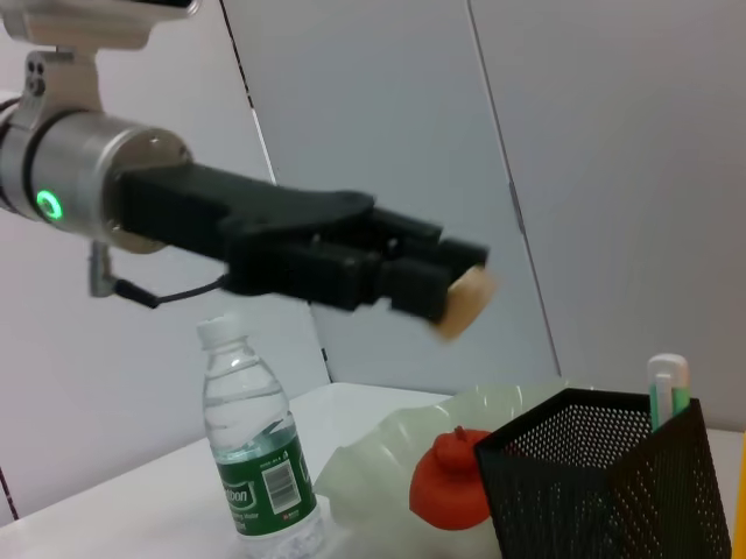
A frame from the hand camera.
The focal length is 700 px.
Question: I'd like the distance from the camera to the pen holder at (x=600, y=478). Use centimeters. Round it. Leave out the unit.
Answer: 27

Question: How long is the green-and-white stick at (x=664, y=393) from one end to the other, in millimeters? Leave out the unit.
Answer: 27

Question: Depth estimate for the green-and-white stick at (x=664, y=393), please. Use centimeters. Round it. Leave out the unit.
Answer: 30

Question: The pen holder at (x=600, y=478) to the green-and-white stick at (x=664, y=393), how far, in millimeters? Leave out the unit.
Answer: 58

